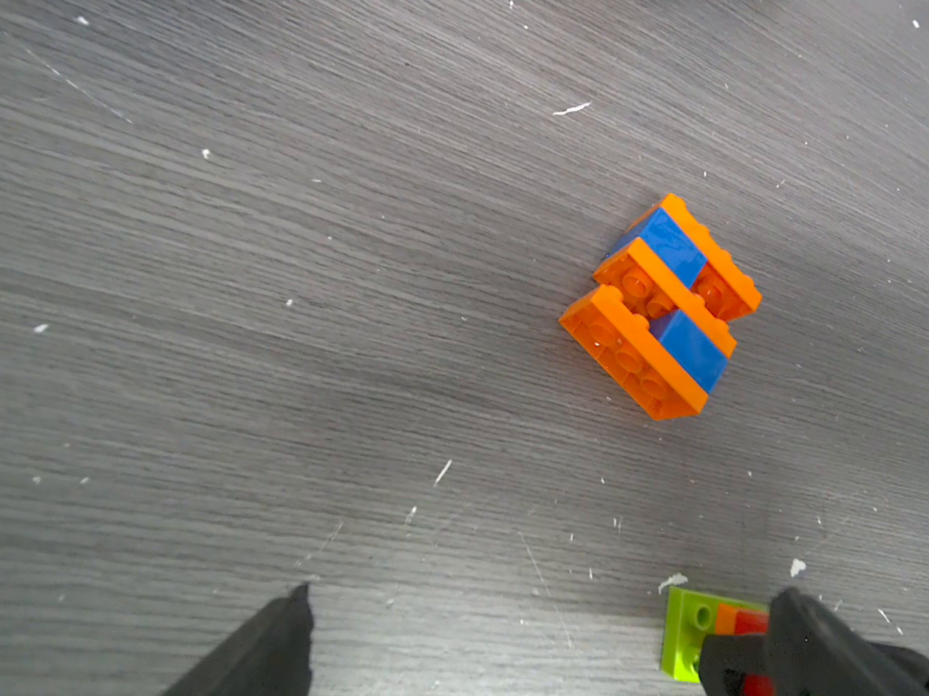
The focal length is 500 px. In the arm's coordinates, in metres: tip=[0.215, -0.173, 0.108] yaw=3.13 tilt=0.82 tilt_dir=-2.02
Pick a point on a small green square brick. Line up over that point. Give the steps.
Small green square brick: pixel (689, 605)
Going straight down, the gripper lands at: (419, 564)
Offset right in the picture ≈ 0.112 m
Offset up in the picture ≈ -0.021 m
Picture right, in the arm's axes = (cos(yaw), sin(yaw)) = (cos(3.13), sin(3.13)) = (-1.000, 0.012)
Picture up, in the arm's axes = (-sin(yaw), cos(yaw)) = (-0.012, -1.000)
Move = offset right · picture right + offset up · picture up = 0.112 · (-1.000, 0.012) + (-0.021) · (-0.012, -1.000) = (-0.112, 0.022) m
New position = tip + move = (0.215, -0.173) + (-0.112, 0.022) = (0.103, -0.151) m
Length of the move = √((-0.112)² + 0.022²) = 0.114 m
Lined up already (within 0.02 m)? 0.114 ≥ 0.02, so no
